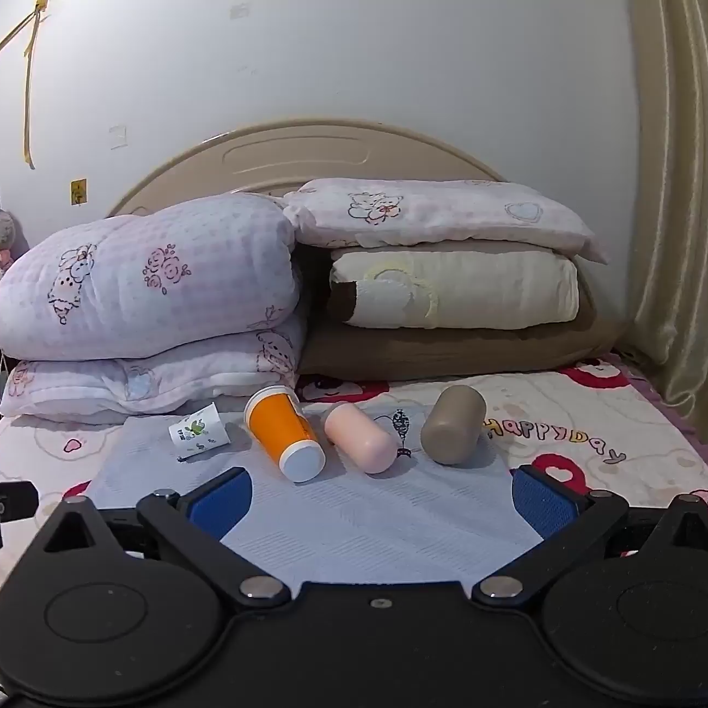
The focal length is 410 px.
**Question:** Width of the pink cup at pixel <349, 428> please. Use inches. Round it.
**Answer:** 2 in wide.

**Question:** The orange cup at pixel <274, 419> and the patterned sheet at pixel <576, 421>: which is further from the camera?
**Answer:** Looks like the patterned sheet.

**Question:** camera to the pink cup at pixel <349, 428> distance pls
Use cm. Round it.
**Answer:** 53 cm.

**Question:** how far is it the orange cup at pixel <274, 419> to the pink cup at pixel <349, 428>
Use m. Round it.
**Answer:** Estimated: 0.10 m.

